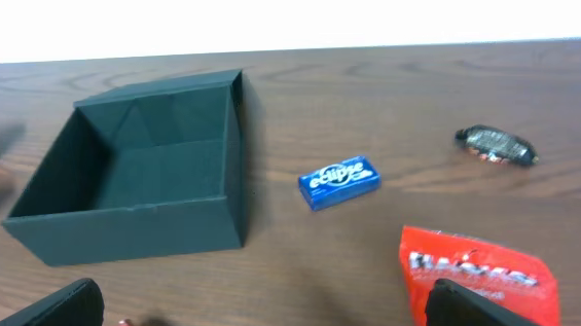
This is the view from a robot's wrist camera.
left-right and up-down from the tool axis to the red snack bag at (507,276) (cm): right: 19, then down: 10
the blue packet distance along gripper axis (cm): 24
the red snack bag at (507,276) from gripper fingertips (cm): 25
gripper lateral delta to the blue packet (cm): right: 9
